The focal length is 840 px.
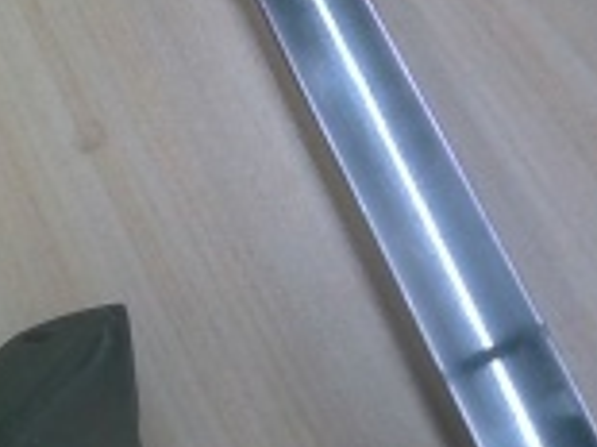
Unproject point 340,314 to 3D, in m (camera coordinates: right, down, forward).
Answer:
(0.007, 0.014, 0.131)

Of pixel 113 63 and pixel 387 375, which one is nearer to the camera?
pixel 387 375

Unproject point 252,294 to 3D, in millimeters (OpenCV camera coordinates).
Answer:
(-7, 12, 135)

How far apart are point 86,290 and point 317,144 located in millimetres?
44

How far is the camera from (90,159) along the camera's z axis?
0.148 metres

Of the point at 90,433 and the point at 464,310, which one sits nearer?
the point at 90,433

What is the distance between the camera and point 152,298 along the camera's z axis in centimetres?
13.7

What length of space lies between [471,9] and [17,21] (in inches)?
3.20

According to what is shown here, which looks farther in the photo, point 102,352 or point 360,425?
point 360,425

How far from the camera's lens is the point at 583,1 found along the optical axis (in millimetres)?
145

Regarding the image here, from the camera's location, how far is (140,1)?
15.9cm

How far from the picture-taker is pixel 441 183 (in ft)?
0.445

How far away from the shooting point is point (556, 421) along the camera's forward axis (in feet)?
0.389

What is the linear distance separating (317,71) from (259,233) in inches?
1.18

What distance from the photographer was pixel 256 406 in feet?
0.420

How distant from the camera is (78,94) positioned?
0.154 m

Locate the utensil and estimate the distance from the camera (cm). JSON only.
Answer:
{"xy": [417, 213], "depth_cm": 13.4}

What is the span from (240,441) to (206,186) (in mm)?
43
